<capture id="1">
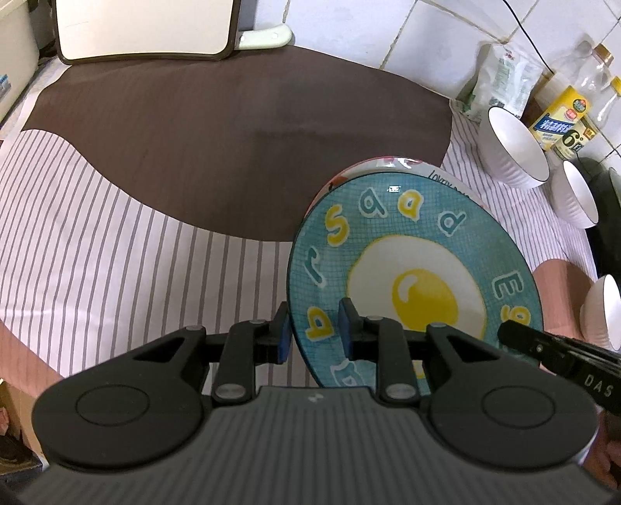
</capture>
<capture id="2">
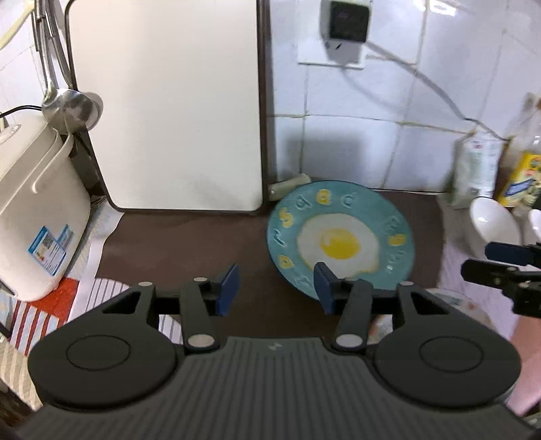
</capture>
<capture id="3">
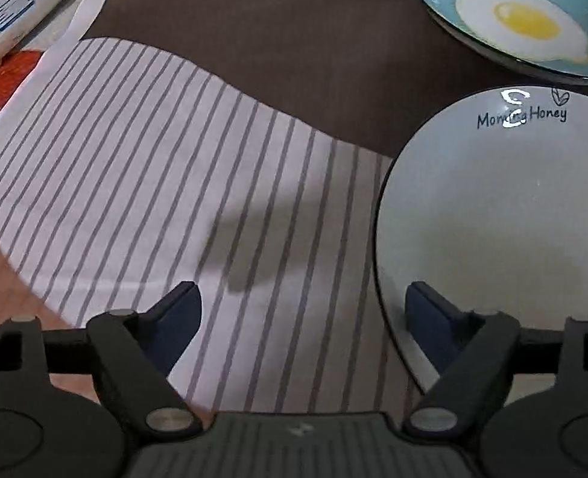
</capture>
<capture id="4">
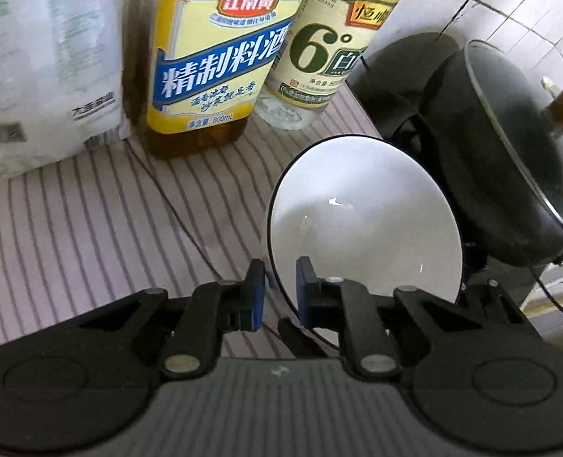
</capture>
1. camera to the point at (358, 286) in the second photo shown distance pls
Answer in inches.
3.8 inches
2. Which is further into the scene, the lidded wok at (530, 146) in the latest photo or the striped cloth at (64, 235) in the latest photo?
the lidded wok
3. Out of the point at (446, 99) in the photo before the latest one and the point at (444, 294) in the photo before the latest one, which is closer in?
the point at (444, 294) in the photo before the latest one
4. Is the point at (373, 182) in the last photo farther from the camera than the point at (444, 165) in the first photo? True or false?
false
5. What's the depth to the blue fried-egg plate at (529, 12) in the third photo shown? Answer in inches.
11.7 inches
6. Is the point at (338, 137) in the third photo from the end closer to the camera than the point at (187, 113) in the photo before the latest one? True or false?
false
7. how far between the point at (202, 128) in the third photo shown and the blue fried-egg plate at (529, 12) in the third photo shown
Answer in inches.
10.9 inches
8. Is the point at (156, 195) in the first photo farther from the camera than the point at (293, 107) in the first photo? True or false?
false
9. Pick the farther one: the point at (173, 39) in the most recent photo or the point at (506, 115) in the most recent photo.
the point at (506, 115) in the most recent photo
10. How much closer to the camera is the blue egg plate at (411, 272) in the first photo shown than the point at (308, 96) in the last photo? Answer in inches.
1.4 inches
